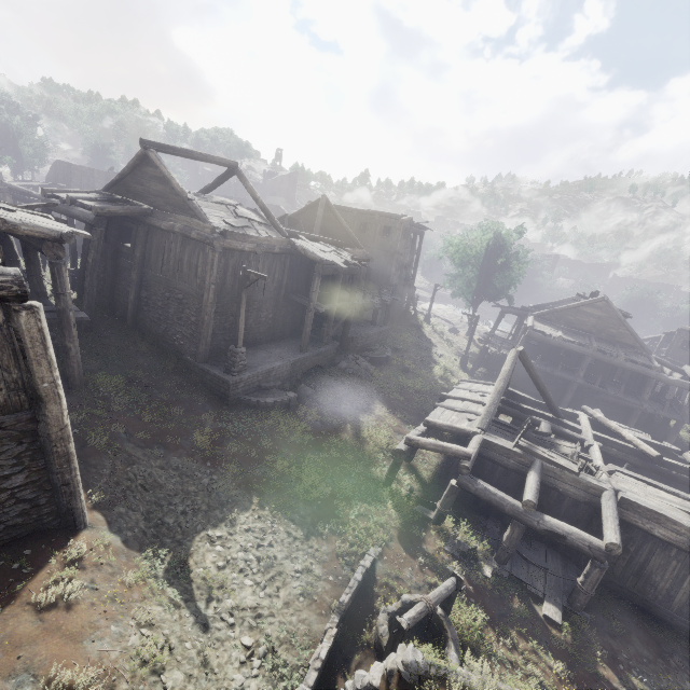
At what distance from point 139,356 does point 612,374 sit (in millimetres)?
32581

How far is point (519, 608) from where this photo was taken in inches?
408

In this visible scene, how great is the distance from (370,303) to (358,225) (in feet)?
32.7

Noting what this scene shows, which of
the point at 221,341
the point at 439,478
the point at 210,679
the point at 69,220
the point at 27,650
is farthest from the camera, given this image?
the point at 69,220

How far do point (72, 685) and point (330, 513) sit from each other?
7.76 m

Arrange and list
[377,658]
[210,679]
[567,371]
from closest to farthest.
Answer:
[210,679], [377,658], [567,371]

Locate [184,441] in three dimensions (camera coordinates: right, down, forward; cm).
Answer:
(-581, 350, 1252)

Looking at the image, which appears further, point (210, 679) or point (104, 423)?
point (104, 423)

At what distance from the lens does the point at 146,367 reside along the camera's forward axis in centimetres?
1539

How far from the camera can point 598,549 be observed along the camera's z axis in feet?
33.8

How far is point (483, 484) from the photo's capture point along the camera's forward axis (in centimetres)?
1205

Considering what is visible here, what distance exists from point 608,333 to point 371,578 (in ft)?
89.3

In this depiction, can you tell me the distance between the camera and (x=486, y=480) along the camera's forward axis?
14.0 meters

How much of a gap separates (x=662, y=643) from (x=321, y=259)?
62.4 feet

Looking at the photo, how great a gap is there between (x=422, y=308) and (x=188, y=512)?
4456cm

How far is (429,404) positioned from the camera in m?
21.9

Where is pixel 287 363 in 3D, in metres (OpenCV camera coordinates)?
(-2.96, 0.97, 17.70)

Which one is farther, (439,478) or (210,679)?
(439,478)

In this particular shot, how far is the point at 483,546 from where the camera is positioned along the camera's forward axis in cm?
1238

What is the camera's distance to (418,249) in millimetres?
35844

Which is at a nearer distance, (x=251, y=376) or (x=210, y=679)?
(x=210, y=679)

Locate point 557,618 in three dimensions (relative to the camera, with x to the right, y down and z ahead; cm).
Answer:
(640, 821, 1037)

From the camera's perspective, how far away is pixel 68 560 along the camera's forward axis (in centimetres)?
682
